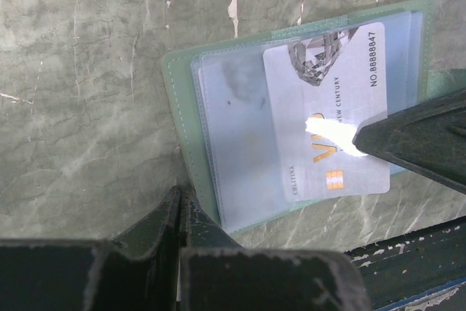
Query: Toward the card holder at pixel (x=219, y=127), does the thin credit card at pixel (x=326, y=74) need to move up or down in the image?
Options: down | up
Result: down
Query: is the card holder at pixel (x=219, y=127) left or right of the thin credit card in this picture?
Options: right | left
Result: left
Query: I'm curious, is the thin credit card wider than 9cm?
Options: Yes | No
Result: No
